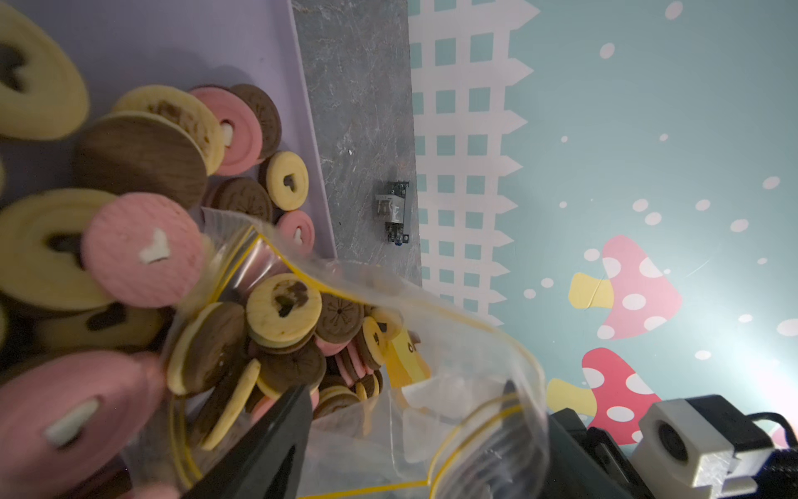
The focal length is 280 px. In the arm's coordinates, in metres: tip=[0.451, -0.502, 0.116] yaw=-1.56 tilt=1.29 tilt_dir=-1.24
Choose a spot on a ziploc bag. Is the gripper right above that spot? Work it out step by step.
Ziploc bag: at (472, 416)
Where the gripper would land: (402, 400)
Error right in the image ≈ -0.003 m
Error up in the image ≈ 0.002 m
Image right, in the arm's axes = (cos(yaw), sin(yaw)) = (cos(-1.56), sin(-1.56)) = (0.011, -1.000)
Image up, in the arm's axes = (-sin(yaw), cos(yaw)) = (1.000, 0.011)
Move = error right × image right + error up × image up = -0.003 × (0.011, -1.000) + 0.002 × (1.000, 0.011) = (0.002, 0.003) m
Target = tip + move = (0.451, -0.502) + (0.002, 0.003) = (0.453, -0.499) m
Length of the move = √(0.002² + 0.003²) = 0.004 m
Lined up (within 0.02 m)? 0.004 < 0.02, so yes
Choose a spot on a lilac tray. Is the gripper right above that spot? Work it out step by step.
Lilac tray: at (184, 45)
Where the gripper would land: (402, 400)
Error right in the image ≈ 0.006 m, ignoring height (the point only appears left of the landing spot because of the viewpoint)
Error up in the image ≈ 0.119 m
Image right, in the arm's axes = (cos(yaw), sin(yaw)) = (cos(-1.56), sin(-1.56)) = (0.011, -1.000)
Image up, in the arm's axes = (-sin(yaw), cos(yaw)) = (1.000, 0.011)
Move = error right × image right + error up × image up = 0.006 × (0.011, -1.000) + 0.119 × (1.000, 0.011) = (0.119, -0.005) m
Target = tip + move = (0.451, -0.502) + (0.119, -0.005) = (0.570, -0.507) m
Length of the move = √(0.119² + (-0.005)²) = 0.119 m
Lined up (within 0.02 m)? 0.119 ≥ 0.02, so no
